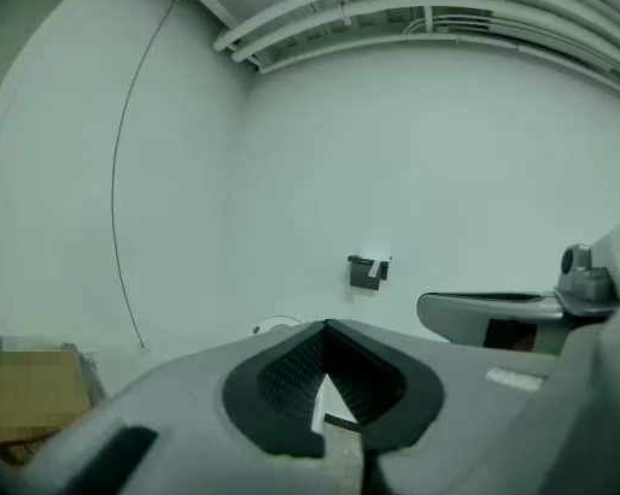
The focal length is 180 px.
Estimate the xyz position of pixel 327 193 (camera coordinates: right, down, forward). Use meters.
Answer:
(0.092, -0.287, 0.927)

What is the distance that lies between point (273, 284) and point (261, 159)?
0.817m

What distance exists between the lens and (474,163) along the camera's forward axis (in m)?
0.623

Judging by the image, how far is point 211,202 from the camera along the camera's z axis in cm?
115.9

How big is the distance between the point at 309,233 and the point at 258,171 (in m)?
0.560

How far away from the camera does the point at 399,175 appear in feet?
2.546

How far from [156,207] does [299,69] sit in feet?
4.505

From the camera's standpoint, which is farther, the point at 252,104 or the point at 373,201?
the point at 252,104

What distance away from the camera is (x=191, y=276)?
1090 millimetres

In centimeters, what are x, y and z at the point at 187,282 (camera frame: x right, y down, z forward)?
(-80.2, 23.8, 106.8)

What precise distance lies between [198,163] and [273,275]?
34.45 inches

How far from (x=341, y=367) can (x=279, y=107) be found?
57.09 inches

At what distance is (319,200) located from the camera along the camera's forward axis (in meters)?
0.947

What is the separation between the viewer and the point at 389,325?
80.2 cm

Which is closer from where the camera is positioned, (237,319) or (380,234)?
(380,234)

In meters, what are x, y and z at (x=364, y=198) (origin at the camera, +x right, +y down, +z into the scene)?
(0.270, -0.243, 0.849)

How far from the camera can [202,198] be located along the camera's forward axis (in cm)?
108.7

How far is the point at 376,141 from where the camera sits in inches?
32.05

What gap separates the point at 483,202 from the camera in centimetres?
62.0

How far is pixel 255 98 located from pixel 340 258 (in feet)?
4.639

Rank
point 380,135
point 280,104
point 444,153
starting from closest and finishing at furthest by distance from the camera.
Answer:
1. point 444,153
2. point 380,135
3. point 280,104

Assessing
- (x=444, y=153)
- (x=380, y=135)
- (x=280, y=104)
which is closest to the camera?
(x=444, y=153)

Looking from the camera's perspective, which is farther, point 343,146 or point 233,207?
point 233,207
